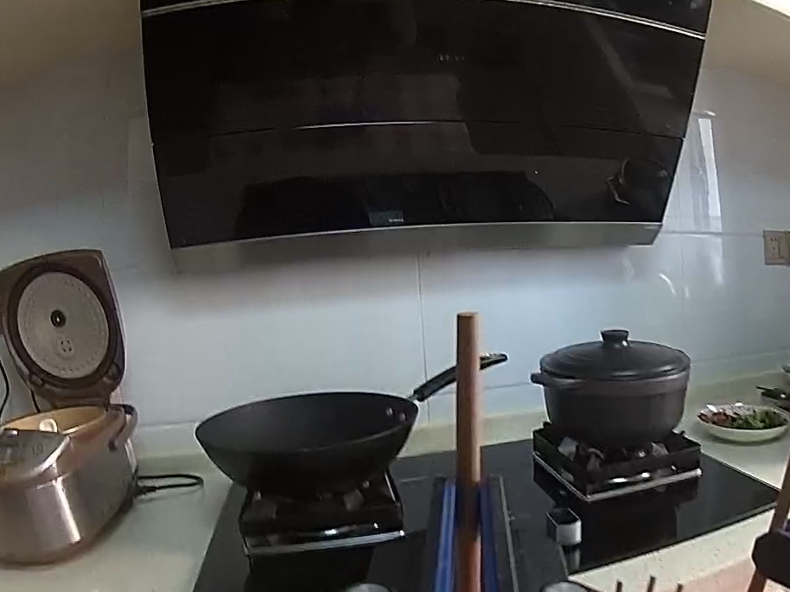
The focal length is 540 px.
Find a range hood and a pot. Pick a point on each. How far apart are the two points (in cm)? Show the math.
Range hood: pixel (429, 54), depth ≈ 68.0 cm
Pot: pixel (611, 390), depth ≈ 70.7 cm
Difference in the image plane ≈ 54.4 cm
Depth difference = 70.7 - 68.0 = 2.7 cm
Straight-line distance = √(difference in the image plane² + depth difference²) = √(54.4² + 2.7²) = 54.5 cm
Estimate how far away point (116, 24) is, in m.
0.619
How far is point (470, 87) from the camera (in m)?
0.731
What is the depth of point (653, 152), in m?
0.874
